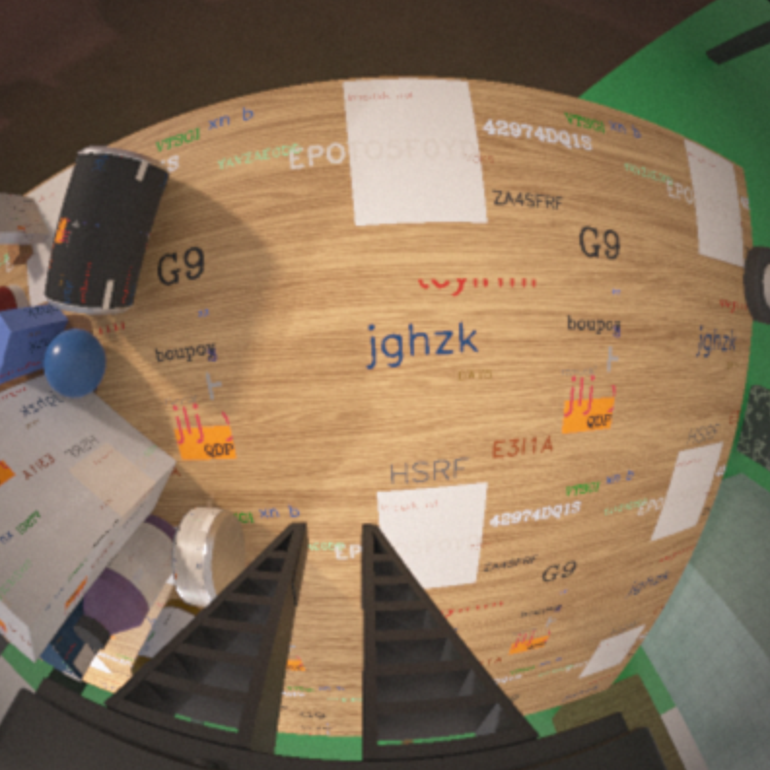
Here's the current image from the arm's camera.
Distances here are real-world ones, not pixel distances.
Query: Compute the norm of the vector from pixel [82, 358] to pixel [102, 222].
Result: 4.2 inches
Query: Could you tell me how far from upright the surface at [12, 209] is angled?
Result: 0 deg
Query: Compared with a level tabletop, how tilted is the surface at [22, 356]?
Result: 90 deg
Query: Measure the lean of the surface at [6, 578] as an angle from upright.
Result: 0 deg
